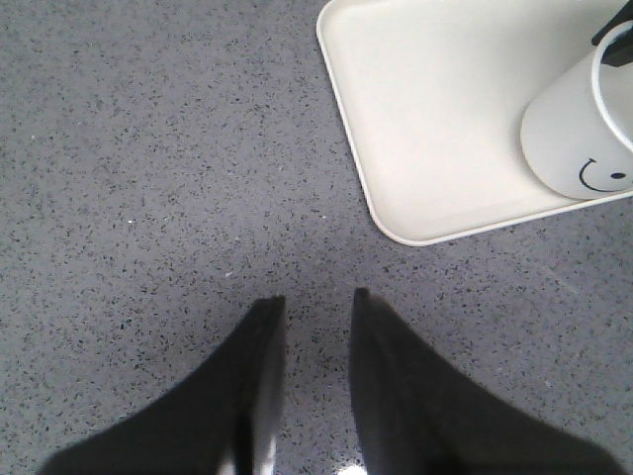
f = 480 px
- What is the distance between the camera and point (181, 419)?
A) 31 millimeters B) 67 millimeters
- B
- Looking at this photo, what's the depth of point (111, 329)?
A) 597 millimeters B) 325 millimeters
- B
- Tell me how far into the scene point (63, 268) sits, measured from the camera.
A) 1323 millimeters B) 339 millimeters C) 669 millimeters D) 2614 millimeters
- B
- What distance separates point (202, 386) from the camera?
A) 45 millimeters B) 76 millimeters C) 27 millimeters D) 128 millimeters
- B
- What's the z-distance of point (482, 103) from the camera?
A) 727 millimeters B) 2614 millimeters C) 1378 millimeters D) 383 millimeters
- D
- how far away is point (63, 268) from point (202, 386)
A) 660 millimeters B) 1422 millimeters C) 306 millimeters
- C
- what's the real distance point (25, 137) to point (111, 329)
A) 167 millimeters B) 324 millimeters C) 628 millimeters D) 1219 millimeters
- A
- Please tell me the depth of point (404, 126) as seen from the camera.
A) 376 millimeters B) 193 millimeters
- A
